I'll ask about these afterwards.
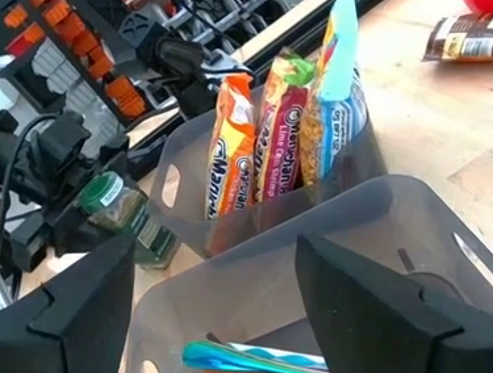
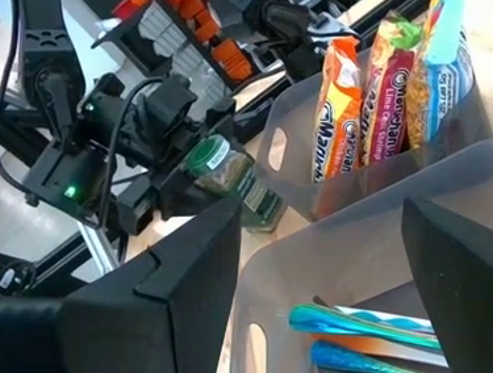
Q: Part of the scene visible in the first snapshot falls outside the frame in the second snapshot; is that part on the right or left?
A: Right
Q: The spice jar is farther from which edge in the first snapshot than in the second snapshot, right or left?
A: Right
